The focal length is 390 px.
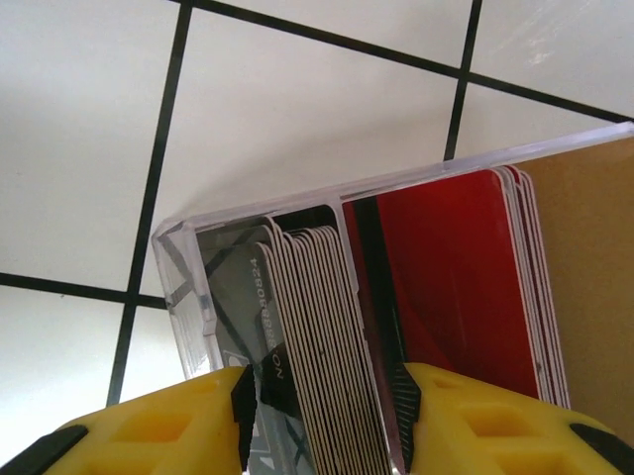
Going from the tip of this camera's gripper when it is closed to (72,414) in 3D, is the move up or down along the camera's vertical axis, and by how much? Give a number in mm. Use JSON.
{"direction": "down", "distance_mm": 22}

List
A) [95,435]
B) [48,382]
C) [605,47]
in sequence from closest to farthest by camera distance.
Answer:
[95,435] → [48,382] → [605,47]

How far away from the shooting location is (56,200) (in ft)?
0.404

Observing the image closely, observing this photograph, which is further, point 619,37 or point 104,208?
point 619,37

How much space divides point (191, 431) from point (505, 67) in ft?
0.516

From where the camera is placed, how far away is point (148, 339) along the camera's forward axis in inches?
5.08

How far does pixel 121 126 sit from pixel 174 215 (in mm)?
33

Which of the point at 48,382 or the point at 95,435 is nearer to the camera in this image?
the point at 95,435

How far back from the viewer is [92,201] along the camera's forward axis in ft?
0.409

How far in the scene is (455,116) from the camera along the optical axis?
144 mm

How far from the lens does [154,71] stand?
126mm

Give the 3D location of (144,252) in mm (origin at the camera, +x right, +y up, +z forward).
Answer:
(-57, -4, 128)

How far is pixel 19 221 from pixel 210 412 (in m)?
0.099

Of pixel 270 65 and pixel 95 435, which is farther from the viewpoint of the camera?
pixel 270 65

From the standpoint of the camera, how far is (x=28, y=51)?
4.73 inches

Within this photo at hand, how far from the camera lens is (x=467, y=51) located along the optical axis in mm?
144

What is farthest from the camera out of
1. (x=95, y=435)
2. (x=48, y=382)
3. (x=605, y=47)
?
(x=605, y=47)

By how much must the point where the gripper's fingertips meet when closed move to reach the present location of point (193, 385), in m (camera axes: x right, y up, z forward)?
(-0.027, 0.005, -0.014)

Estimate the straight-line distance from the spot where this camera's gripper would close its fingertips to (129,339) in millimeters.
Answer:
73

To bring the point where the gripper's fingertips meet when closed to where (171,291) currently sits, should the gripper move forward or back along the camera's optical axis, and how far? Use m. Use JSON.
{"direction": "forward", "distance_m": 0.037}

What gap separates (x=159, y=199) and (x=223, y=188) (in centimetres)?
2.1

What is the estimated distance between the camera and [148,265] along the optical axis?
128 mm

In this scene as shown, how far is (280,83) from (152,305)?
0.086 m

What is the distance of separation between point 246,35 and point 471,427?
13.0 centimetres

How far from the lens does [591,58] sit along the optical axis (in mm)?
152

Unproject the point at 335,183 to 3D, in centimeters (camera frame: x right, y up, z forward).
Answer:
(0.7, 2.0, 13.8)

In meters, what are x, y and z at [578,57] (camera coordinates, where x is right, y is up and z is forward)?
(0.102, 0.072, 0.151)
